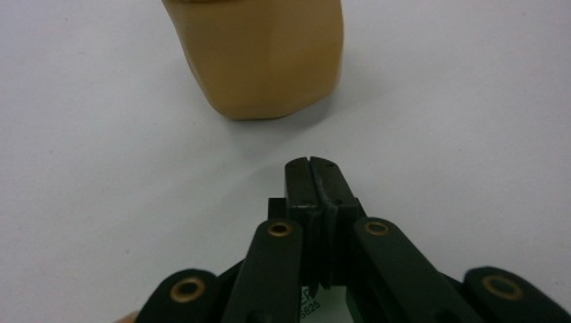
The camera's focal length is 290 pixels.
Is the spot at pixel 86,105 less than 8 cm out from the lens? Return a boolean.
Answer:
false
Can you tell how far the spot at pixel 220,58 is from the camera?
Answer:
10.1 cm
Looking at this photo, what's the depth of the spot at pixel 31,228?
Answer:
12.8 cm
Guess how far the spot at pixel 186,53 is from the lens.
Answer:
10.8 cm
